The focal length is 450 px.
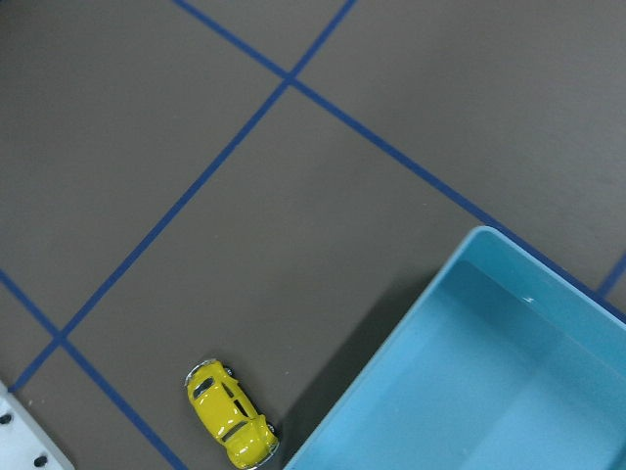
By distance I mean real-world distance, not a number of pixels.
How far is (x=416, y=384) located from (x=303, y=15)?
0.428 metres

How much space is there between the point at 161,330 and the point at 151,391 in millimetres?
62

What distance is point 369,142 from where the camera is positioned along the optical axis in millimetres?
489

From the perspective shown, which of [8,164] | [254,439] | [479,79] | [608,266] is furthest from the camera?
[8,164]

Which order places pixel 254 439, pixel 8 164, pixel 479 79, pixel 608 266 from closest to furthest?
1. pixel 254 439
2. pixel 608 266
3. pixel 479 79
4. pixel 8 164

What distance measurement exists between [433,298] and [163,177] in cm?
32.4

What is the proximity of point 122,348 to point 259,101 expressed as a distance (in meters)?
0.311

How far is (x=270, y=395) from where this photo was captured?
0.451 meters

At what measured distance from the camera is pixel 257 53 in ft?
1.735

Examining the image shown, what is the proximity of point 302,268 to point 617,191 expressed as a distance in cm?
32.9

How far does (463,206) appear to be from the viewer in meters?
0.462

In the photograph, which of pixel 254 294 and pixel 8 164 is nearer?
pixel 254 294

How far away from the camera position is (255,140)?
50.9 centimetres

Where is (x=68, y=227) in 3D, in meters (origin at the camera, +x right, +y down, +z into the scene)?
(-0.279, -0.007, 0.514)

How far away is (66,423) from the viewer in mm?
469

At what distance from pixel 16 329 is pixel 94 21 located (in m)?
0.383

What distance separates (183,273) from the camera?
19.29 inches

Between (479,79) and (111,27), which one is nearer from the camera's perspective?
(479,79)

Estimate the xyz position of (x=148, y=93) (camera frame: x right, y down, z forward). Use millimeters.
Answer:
(-197, -167, 538)

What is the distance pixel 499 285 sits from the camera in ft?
1.436

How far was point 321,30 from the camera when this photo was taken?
0.526 metres

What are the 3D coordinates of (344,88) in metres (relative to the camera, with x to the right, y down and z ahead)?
(0.035, -0.162, 0.506)

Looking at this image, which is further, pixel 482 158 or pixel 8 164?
pixel 8 164
